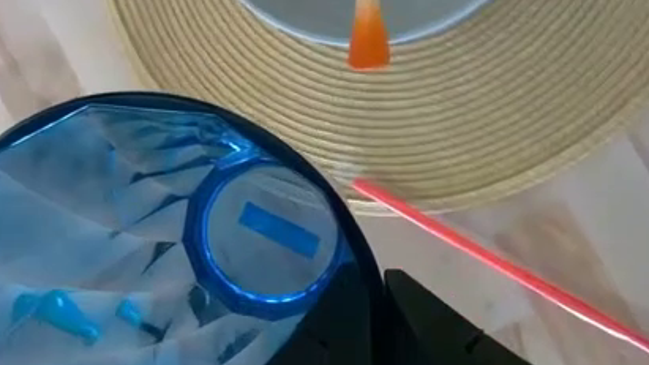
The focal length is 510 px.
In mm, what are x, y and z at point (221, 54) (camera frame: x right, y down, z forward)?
(-62, -77, 313)

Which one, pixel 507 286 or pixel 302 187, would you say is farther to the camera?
pixel 507 286

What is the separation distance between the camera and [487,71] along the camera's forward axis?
277mm

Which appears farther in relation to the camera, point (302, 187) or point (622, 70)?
point (622, 70)

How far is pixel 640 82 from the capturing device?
258 millimetres

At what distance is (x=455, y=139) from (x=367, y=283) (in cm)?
20.2

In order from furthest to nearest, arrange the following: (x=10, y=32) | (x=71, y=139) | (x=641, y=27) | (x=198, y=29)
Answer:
(x=10, y=32) > (x=198, y=29) > (x=641, y=27) > (x=71, y=139)

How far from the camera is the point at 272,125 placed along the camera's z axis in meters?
0.307

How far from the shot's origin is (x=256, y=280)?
0.118 m

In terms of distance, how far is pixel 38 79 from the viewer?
0.349m

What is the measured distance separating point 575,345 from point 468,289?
64 mm

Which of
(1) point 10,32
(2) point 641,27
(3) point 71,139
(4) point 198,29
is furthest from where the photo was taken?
(1) point 10,32

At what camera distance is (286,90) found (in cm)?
30.4

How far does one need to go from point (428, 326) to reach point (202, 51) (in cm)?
27.5

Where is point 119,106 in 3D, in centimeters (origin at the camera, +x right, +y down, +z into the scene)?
(-3.7, -1.4, 9.4)

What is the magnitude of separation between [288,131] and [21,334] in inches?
8.44

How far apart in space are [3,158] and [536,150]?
247 mm

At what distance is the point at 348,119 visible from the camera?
29.6 centimetres

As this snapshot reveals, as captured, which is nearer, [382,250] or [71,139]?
[71,139]

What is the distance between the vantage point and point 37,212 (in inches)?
4.00

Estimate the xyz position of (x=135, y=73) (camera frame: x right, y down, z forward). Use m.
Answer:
(-0.121, -0.069, 0.331)

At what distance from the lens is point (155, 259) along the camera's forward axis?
115 millimetres

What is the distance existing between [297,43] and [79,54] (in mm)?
150
